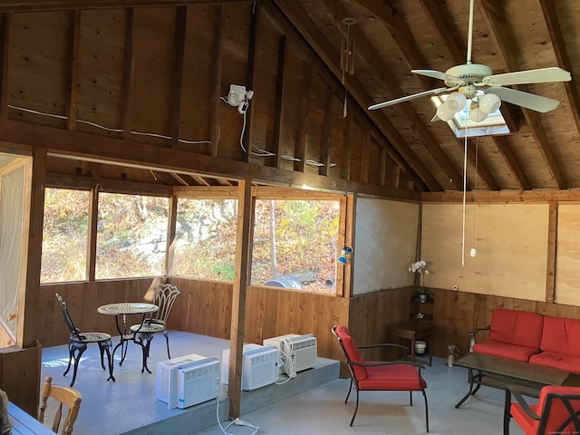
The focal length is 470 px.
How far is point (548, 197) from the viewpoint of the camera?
657 centimetres

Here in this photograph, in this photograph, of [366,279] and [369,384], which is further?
[366,279]

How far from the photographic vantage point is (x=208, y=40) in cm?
431

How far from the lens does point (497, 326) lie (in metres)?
6.45

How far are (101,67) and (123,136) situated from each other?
53 centimetres

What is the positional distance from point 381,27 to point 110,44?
282cm

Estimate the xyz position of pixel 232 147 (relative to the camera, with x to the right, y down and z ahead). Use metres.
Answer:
(-0.57, -0.69, 4.62)

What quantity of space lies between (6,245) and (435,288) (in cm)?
612

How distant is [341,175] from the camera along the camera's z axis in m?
6.09

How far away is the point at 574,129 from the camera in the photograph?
5453mm

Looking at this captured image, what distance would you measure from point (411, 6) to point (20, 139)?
3.69 meters

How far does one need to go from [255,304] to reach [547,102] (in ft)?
16.5

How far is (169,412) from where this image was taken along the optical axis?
4141mm

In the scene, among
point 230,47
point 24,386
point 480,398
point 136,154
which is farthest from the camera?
point 480,398

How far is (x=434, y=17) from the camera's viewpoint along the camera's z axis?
175 inches

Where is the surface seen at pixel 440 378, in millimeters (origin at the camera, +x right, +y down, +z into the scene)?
(2027, 2160, 6277)

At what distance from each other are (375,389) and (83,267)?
180 inches

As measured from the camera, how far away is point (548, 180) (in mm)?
6527

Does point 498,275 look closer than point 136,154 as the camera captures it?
No

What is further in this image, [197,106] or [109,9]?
[197,106]

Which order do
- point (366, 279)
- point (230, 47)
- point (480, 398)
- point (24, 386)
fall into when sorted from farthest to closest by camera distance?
point (366, 279)
point (480, 398)
point (230, 47)
point (24, 386)

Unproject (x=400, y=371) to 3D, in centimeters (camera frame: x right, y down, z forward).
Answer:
(116, 162, 494)

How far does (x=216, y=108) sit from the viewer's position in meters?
4.35
